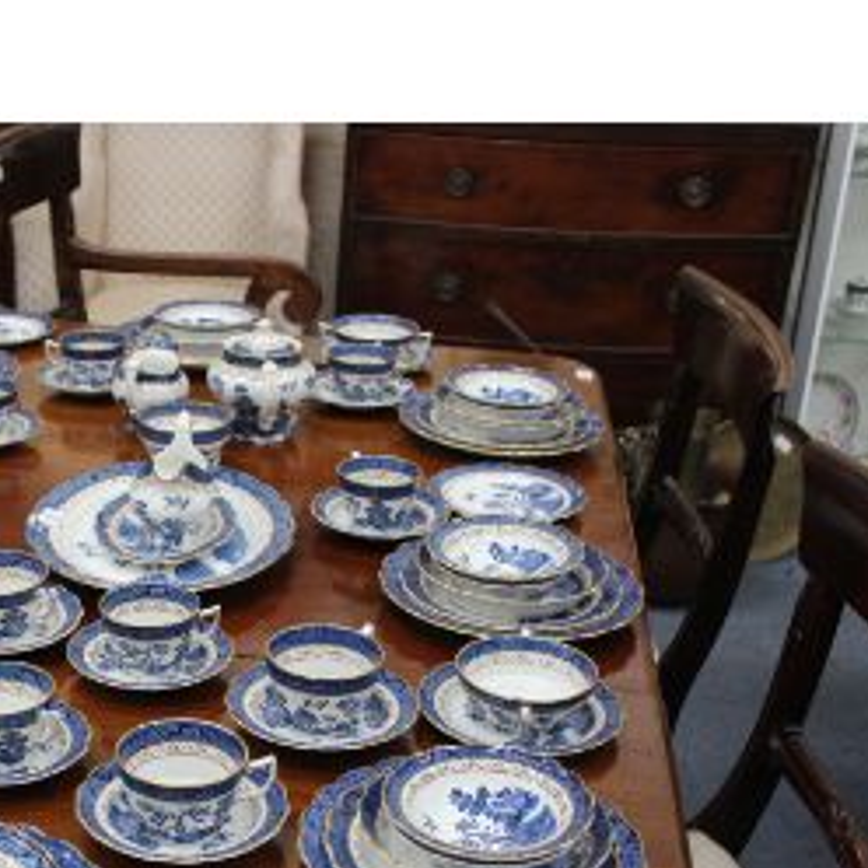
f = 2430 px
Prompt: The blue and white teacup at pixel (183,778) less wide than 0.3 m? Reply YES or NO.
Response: YES

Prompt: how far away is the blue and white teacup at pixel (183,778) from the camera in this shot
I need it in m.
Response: Close to 1.96 m.

